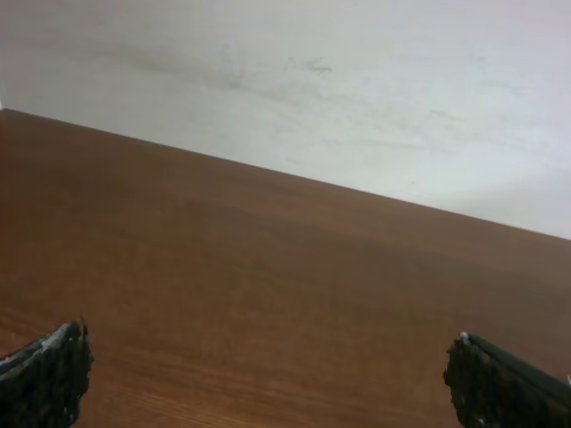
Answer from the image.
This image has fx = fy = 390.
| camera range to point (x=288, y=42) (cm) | 54.3 |
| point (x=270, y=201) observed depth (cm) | 53.8 |
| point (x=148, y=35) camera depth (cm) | 56.4 |
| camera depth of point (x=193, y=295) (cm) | 35.3 |
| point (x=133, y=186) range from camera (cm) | 50.2 |
